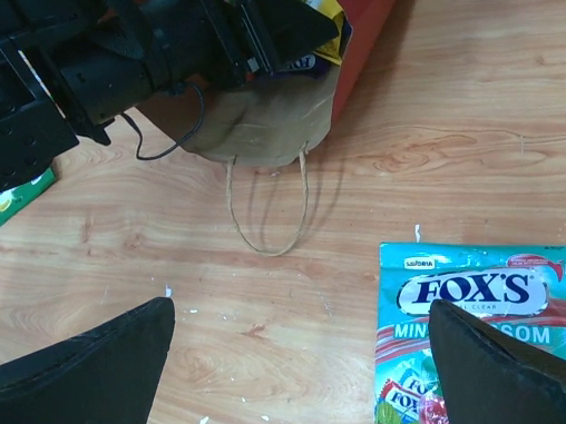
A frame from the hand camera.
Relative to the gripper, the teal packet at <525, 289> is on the right.
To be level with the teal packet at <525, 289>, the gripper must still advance 76 millimeters.
